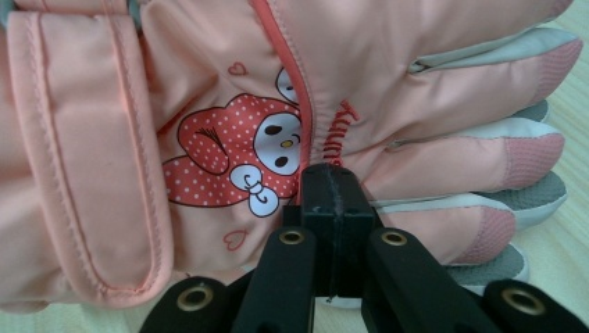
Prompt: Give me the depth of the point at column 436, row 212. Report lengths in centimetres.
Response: 9.7 cm

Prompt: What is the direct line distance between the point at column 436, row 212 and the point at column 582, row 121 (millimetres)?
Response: 113 mm

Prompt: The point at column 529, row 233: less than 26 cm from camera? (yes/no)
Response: yes

